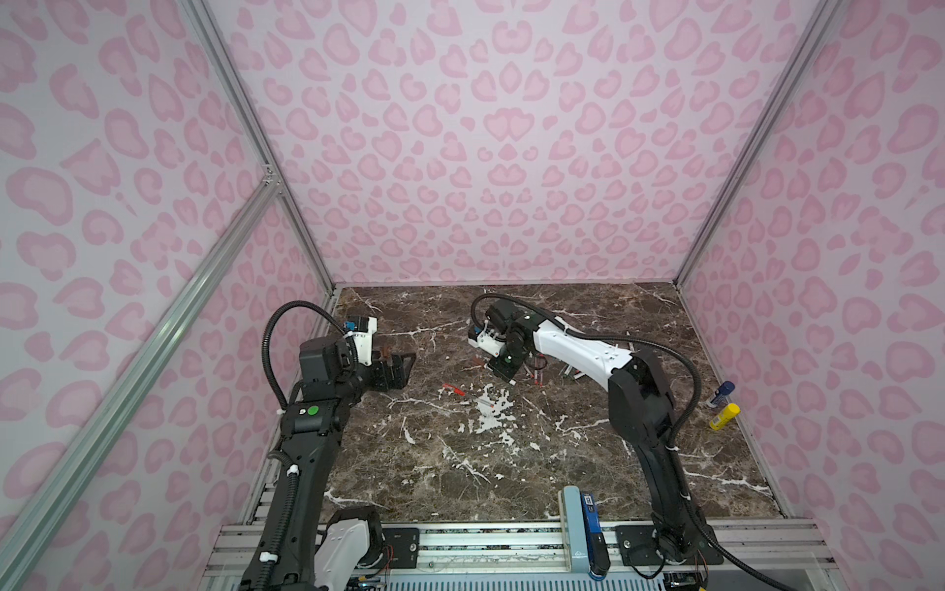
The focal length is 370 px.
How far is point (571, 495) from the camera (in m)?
0.759
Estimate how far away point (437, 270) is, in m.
1.238
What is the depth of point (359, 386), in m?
0.647
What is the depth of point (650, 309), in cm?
116.2
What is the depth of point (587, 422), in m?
0.922
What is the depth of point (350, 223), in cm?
109.5
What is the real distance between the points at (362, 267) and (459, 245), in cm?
34.0
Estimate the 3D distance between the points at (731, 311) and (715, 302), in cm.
6.8
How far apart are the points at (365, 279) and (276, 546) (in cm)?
95.3
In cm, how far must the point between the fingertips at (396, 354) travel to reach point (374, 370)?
10.4
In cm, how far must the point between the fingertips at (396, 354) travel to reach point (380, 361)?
11.2
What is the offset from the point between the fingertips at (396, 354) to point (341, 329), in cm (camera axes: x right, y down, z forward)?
-6.7, -5.8, -12.7
